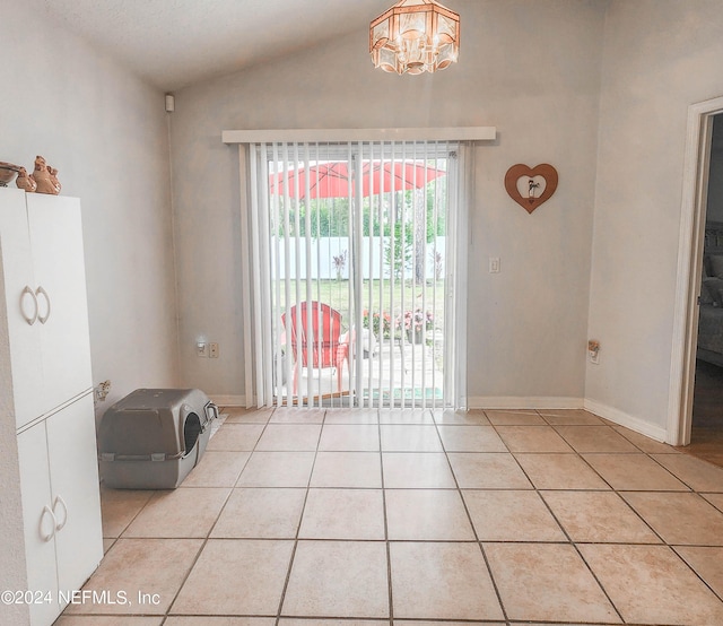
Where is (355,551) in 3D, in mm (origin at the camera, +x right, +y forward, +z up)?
(-26, 2207, -1015)

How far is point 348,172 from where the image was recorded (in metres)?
3.82

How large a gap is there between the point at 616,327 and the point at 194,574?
10.3 ft

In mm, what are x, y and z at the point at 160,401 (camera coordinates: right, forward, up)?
(-1083, 2805, -479)

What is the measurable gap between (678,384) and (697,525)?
1.10 m

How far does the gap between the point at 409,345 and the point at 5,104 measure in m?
2.80

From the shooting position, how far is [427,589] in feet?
6.47

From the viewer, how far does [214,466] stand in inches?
121

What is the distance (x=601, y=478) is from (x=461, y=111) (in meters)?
2.64

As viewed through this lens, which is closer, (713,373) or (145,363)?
(145,363)

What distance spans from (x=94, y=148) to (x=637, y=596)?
3.31 metres

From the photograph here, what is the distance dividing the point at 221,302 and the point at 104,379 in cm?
126

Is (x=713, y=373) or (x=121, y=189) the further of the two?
(x=713, y=373)

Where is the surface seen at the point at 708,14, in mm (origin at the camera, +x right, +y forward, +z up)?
(1944, 2906, 1672)

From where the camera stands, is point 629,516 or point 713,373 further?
point 713,373

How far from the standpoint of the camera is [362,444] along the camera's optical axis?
3355 mm

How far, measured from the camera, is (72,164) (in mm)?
2646

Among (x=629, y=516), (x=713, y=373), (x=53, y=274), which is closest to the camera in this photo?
(x=53, y=274)

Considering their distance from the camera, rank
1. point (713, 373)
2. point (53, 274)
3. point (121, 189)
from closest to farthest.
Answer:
point (53, 274), point (121, 189), point (713, 373)

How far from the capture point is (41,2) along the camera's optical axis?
231 centimetres

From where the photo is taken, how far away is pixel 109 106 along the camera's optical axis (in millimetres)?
3016

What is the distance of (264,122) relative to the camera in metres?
3.84

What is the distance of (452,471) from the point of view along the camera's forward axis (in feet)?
9.75
